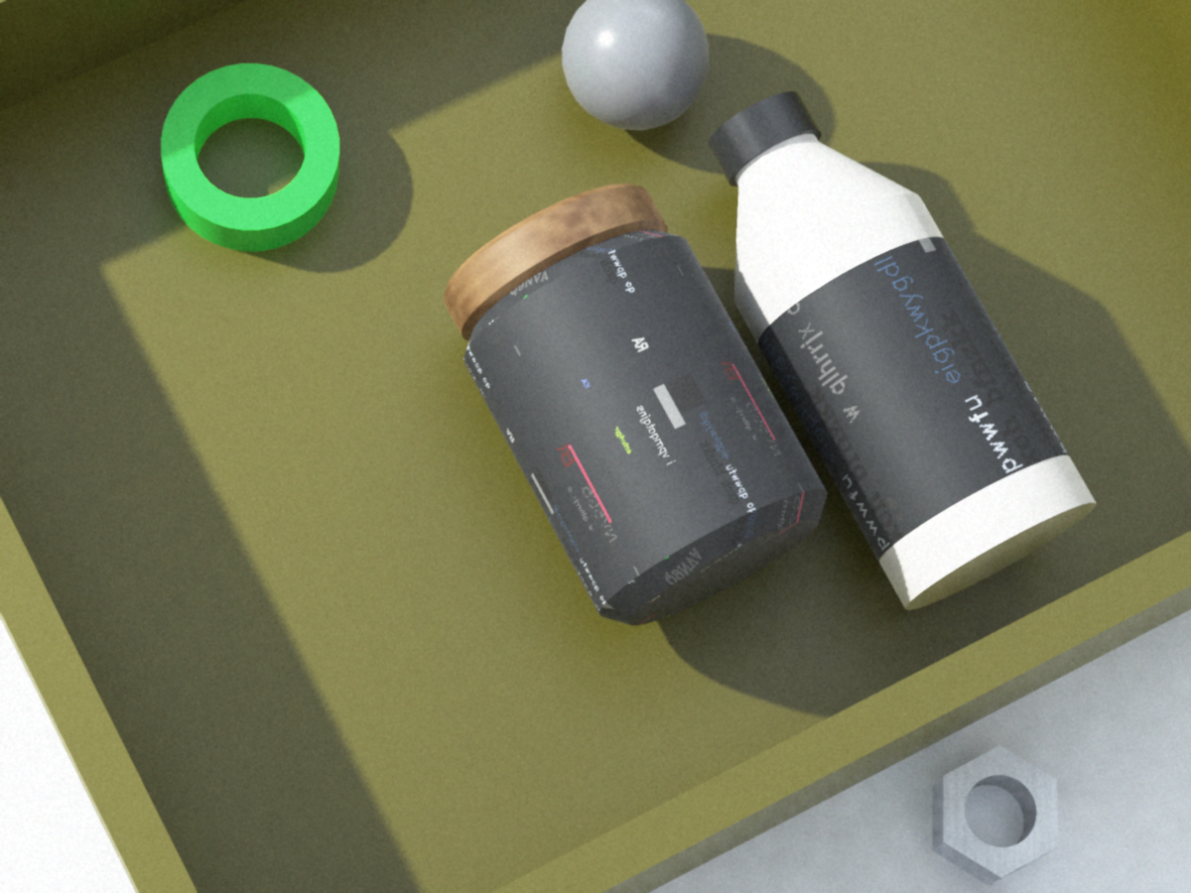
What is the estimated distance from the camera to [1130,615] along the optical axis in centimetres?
85.9

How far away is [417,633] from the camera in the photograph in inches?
36.03

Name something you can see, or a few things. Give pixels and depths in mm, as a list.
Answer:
- jar (631, 404): 865 mm

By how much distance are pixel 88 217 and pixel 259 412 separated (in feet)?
0.251

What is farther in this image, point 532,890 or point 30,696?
point 30,696

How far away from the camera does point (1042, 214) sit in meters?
0.964

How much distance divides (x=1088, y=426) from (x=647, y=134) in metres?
0.155

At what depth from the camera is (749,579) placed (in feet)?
3.042

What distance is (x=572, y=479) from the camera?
2.864 ft

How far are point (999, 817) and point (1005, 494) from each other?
0.329 ft

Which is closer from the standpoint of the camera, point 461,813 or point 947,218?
point 461,813

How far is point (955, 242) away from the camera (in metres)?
0.960

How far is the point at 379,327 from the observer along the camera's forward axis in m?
0.938

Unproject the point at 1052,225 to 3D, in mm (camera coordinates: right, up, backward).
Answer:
(135, 65, -964)

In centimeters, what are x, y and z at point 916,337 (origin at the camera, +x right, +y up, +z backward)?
(8.8, 3.0, -88.7)

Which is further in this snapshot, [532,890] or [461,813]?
[461,813]

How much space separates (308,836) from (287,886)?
15mm

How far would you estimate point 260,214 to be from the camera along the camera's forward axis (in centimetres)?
92.4
